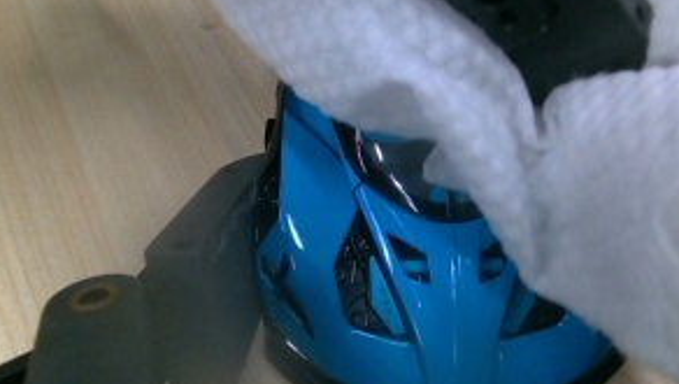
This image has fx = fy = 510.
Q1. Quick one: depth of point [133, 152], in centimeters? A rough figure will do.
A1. 13 centimeters.

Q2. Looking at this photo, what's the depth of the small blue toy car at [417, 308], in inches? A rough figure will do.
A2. 3 inches.

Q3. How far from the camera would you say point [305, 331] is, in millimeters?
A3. 78 millimeters.

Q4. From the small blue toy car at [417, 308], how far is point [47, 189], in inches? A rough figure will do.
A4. 4 inches.

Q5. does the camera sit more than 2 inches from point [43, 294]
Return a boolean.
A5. True

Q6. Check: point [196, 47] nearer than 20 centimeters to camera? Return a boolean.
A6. True

